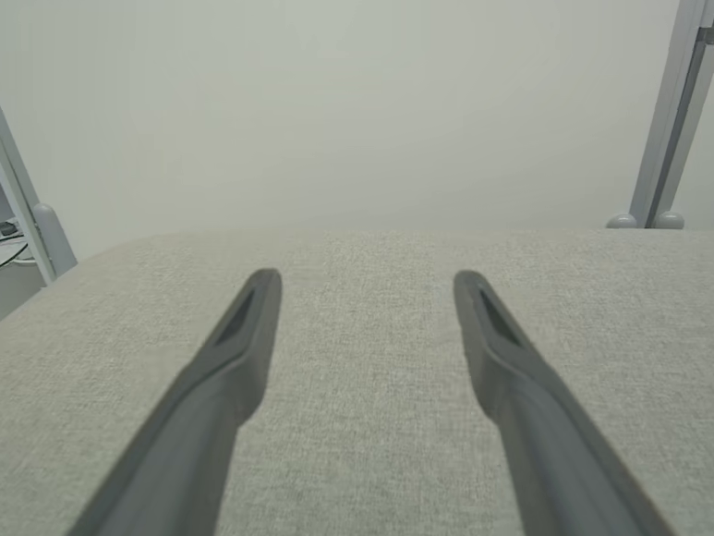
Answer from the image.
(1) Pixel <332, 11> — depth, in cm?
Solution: 54.8 centimetres.
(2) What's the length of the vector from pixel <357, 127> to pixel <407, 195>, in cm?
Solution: 12.2 centimetres.
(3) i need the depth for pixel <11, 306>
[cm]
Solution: 97.0 centimetres.
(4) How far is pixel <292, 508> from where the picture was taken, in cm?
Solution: 17.8 centimetres.
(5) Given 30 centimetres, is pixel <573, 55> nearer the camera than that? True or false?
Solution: False.
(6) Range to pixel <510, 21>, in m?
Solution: 0.517 metres.
